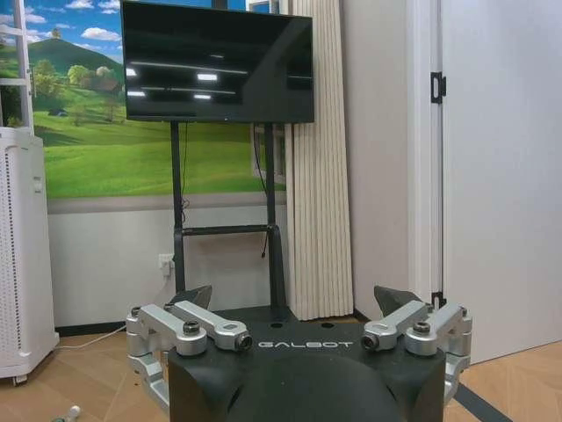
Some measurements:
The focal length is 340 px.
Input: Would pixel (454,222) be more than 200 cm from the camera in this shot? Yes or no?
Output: no
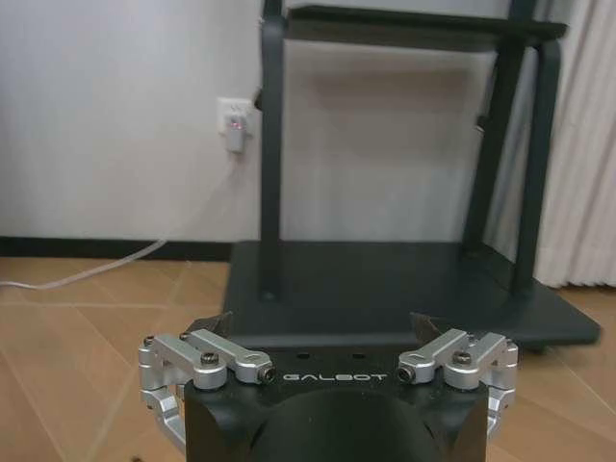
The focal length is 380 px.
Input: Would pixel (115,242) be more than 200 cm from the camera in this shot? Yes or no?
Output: no
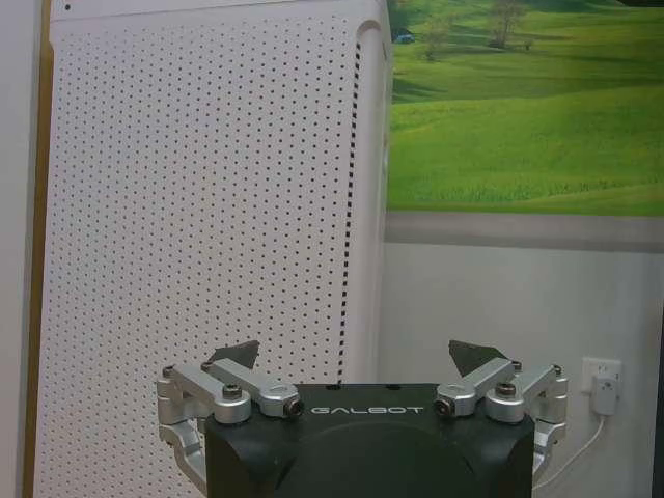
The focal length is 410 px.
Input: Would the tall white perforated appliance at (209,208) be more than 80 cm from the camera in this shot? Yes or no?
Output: no
